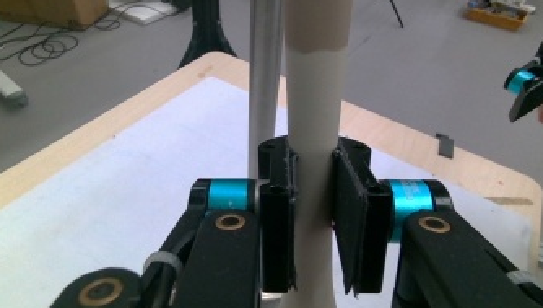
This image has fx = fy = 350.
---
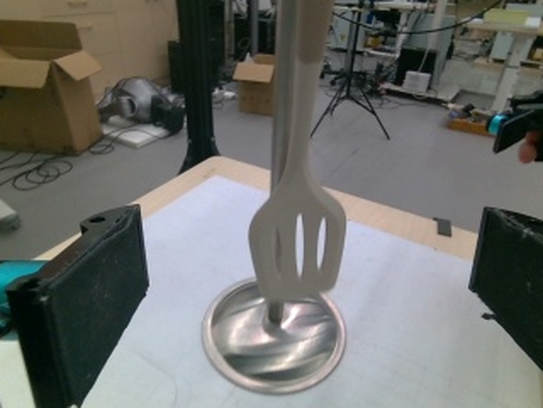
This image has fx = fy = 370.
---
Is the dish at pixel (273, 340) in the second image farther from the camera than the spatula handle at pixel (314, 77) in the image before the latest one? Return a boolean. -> true
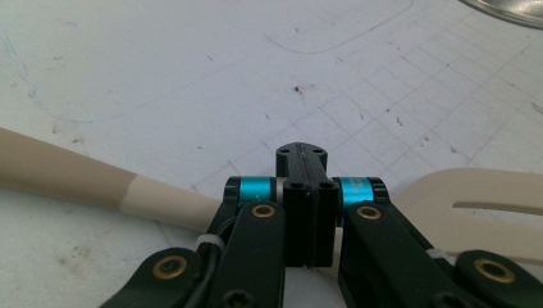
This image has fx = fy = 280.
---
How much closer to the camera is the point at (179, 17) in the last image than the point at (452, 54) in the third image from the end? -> 1.91 m
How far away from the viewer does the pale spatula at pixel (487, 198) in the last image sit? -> approximately 0.11 m
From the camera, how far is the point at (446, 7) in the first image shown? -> approximately 2.66 m
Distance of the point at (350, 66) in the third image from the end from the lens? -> approximately 1.92 m
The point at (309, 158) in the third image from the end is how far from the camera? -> approximately 0.09 m
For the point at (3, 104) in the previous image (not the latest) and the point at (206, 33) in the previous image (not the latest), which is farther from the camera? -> the point at (3, 104) in the previous image (not the latest)
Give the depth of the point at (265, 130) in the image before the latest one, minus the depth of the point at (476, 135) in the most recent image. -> 2.43 m
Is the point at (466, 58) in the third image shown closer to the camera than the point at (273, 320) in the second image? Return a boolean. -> true
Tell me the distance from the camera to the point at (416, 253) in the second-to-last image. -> approximately 0.50 m
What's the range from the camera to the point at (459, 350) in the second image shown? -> approximately 0.37 m
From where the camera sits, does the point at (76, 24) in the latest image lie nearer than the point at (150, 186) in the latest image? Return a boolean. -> false
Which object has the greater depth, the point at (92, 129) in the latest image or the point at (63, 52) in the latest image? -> the point at (63, 52) in the latest image
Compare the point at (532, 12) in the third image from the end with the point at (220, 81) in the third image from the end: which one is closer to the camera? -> the point at (220, 81) in the third image from the end
